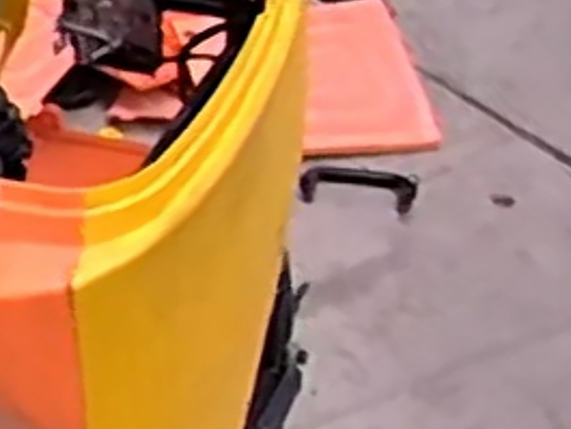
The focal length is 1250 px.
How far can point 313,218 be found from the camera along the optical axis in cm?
164.5

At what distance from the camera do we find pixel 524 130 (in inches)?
77.07

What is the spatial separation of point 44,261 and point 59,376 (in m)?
0.06

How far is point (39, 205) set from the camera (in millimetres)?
573

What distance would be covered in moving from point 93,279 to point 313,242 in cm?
103.8

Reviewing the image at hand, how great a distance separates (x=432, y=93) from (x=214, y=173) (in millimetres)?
1430

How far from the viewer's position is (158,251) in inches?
23.59

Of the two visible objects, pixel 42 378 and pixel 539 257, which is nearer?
pixel 42 378

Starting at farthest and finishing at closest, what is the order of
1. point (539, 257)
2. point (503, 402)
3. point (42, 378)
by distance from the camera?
1. point (539, 257)
2. point (503, 402)
3. point (42, 378)

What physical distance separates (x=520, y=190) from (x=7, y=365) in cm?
127.8

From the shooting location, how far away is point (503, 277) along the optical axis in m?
1.61

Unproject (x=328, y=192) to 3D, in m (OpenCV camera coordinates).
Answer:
(0.059, -0.029, 1.732)

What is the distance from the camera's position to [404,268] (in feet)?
5.24

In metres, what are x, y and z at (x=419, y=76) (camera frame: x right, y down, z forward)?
(0.213, -0.220, 2.031)

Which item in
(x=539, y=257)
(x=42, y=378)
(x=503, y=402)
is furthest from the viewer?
(x=539, y=257)

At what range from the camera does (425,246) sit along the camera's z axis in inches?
65.37

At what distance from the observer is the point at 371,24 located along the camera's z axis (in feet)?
6.63

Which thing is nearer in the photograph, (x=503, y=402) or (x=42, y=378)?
(x=42, y=378)

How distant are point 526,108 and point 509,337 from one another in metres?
0.62

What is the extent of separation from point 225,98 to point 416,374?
2.878 ft

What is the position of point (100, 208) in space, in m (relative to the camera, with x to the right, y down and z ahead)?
(-0.085, -0.003, 0.571)

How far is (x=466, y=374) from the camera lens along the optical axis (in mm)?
1458
